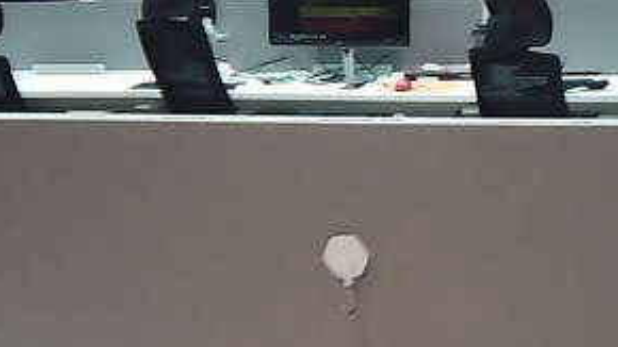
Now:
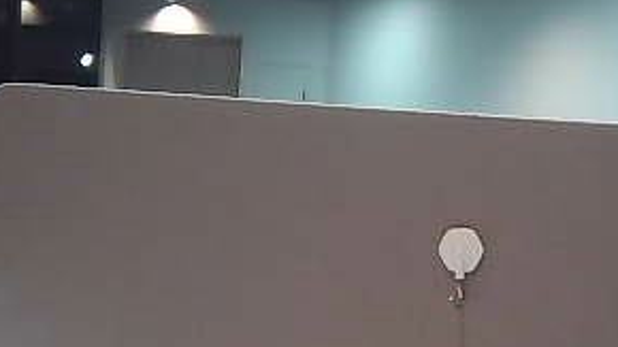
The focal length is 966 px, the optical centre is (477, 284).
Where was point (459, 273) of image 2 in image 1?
[347, 279]
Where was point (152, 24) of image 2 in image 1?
out of view
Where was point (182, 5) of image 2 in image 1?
out of view
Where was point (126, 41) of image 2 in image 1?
out of view
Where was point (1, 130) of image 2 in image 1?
out of view
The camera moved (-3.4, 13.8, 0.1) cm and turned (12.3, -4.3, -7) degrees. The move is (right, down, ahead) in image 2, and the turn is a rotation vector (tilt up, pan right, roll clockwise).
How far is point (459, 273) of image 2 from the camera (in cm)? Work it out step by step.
Same point in image 1: (347, 279)
Lens distortion: small
Corrected for the turn = (347, 279) rotated by (-12.3, 4.3, 7) degrees = (407, 476)
Parallax in y = 476 − 273 = 203 px
Pixels from centre = 476 − 284 = 192 px
Depth = (focal length × move down − pixels from centre × move ahead) / parallax = (966 × 13.8 − 192 × 0.1) / 203 = (13330.8 − 19.2) / 203 = 13311.6 / 203 = 65.6 cm
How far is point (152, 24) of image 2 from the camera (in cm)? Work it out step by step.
Same point in image 1: out of view, so can't triangulate
Depth ≈ 612.7 cm
